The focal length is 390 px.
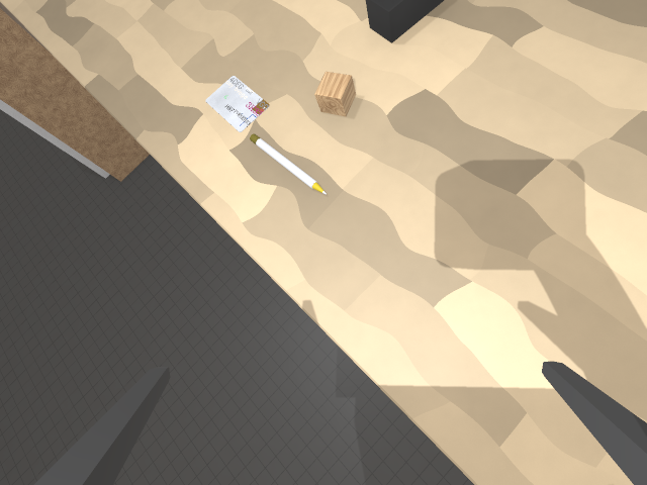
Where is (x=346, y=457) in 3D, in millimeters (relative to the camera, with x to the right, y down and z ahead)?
(63, 593, 1065)

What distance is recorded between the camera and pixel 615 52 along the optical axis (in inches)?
16.29

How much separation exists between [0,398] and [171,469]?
0.754 m

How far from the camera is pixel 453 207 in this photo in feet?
1.302

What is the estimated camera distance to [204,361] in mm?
1259

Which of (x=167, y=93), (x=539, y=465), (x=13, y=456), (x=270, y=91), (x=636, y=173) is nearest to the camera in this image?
(x=539, y=465)

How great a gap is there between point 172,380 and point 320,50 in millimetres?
1141

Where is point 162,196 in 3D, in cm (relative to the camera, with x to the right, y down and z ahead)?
(-64.4, -18.4, 154.1)

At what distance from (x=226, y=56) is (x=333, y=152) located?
9.54 inches

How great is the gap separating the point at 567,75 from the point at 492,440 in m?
0.379

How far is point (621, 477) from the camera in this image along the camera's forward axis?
0.292 meters

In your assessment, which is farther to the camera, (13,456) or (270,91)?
(13,456)

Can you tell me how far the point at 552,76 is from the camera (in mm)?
422

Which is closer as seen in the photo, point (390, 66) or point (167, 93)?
point (390, 66)

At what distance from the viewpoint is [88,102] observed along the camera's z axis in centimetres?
133.5

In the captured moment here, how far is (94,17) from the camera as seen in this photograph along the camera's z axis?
0.668 meters

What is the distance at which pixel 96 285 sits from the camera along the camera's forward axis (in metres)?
1.467
